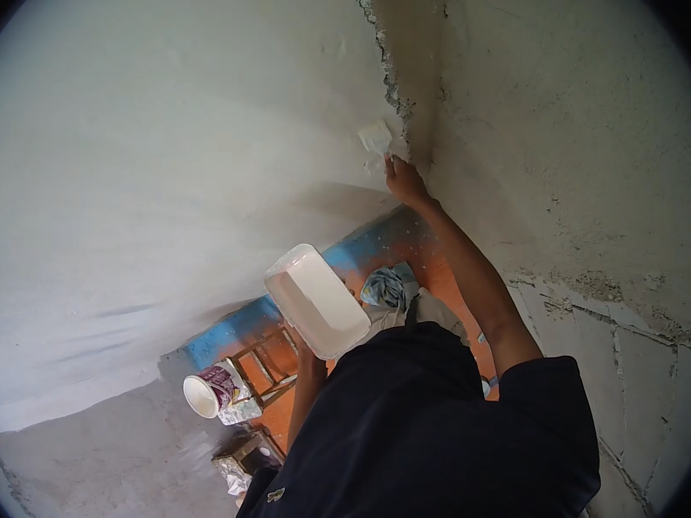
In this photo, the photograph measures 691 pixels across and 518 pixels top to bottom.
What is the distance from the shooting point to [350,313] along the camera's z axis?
0.435 meters

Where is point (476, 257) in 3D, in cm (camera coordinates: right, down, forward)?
(22.4, -0.3, 41.5)

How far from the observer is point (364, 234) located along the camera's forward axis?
153.8 centimetres

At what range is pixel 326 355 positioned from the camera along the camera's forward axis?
1.383 feet

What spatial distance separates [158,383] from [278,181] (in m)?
1.928

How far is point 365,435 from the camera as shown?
0.876 feet

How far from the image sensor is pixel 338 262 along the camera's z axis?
5.192 feet

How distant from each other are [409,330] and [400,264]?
1.008 metres

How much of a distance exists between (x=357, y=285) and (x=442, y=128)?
1044mm

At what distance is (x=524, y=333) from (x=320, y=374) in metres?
0.362

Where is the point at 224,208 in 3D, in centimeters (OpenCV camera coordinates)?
(-24.9, -10.7, 50.2)

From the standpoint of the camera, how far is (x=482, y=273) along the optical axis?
15.72 inches

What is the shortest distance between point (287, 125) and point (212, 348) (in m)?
1.982

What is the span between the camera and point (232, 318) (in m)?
1.782

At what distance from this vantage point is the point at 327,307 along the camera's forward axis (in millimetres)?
480

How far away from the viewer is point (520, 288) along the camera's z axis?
0.874 metres

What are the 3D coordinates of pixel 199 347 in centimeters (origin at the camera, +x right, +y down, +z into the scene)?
(-118.5, 72.1, 184.7)

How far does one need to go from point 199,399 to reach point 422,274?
126.9cm
